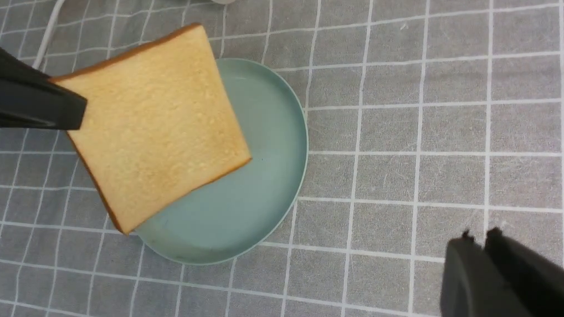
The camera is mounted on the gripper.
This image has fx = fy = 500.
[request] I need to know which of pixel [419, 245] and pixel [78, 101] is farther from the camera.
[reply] Pixel [419, 245].
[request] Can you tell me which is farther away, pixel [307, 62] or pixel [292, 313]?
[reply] Pixel [307, 62].
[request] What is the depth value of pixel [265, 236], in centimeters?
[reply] 39.7 centimetres.
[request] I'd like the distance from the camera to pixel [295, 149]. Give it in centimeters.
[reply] 41.8 centimetres.
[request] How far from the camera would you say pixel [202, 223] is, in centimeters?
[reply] 44.0 centimetres.
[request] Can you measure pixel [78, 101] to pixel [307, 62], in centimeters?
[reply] 20.6 centimetres.
